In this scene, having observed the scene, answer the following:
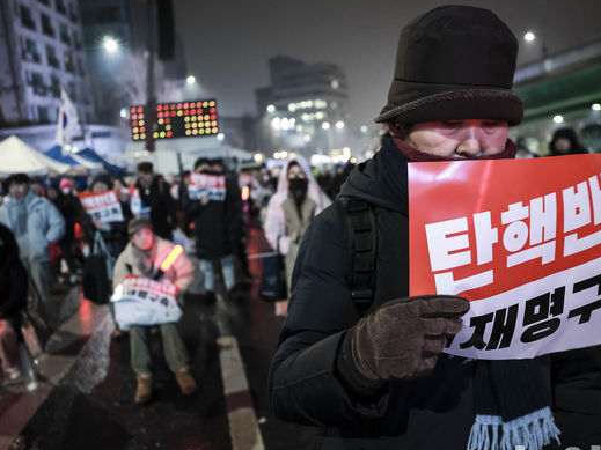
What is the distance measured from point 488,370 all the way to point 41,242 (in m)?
7.28

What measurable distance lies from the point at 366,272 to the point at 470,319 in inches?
10.6

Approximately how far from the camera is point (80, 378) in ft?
18.3

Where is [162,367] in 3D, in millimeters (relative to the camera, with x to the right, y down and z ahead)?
(-1469, 1520, 5681)

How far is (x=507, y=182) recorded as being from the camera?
130 cm

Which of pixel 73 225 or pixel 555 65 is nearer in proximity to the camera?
pixel 73 225

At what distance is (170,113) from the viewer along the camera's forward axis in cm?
2225

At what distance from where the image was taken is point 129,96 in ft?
225

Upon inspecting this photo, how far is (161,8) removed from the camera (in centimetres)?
1382

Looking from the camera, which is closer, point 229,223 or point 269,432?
point 269,432

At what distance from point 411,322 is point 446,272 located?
0.72 ft

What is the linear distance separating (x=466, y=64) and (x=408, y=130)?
21 centimetres

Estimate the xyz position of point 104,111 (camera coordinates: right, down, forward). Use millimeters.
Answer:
(-25005, -14465, 69072)

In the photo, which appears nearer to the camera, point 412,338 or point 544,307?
point 412,338

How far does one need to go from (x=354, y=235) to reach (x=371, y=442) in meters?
0.55

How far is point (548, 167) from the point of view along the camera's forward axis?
4.47ft

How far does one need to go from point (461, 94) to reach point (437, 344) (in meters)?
0.61

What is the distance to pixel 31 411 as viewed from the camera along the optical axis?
16.0 ft

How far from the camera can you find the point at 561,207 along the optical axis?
137cm

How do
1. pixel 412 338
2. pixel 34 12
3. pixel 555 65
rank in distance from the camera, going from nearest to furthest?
pixel 412 338, pixel 555 65, pixel 34 12

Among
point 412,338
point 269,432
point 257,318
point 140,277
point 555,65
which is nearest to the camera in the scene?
point 412,338

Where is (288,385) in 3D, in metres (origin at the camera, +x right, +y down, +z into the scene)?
(-0.03, 0.38, 1.25)

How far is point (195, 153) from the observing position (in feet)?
110
